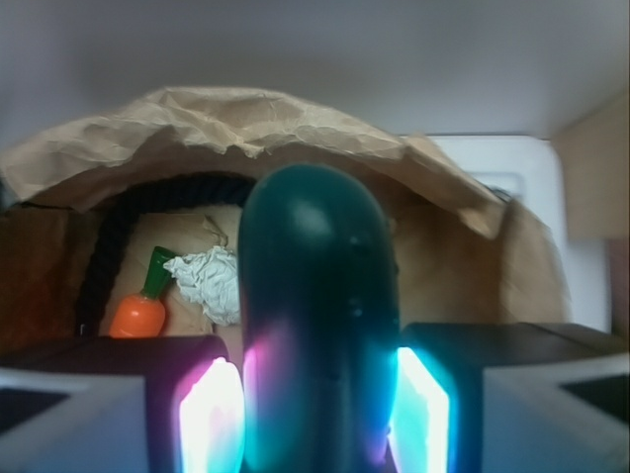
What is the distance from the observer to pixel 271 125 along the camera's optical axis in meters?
0.122

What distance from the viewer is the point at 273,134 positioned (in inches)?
4.80

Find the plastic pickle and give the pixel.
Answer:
[315, 296]

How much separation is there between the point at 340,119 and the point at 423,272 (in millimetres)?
122

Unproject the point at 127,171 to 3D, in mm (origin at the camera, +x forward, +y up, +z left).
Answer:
(178, 37, 107)

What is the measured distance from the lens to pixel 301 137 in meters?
0.120

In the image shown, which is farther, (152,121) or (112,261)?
(112,261)

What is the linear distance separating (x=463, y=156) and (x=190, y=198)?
0.183 metres

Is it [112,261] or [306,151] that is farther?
[112,261]

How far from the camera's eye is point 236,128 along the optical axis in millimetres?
125

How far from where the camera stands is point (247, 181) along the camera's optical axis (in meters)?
0.207

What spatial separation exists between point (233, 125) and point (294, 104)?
2.5cm

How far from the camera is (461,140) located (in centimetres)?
22.3

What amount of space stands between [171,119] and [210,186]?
3.82 inches

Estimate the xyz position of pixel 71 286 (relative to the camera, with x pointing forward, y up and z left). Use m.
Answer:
(0.200, -0.033, 0.160)

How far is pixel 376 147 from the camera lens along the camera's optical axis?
0.116 metres

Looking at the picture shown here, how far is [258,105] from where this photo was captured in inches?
4.72

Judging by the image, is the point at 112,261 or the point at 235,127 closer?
the point at 235,127
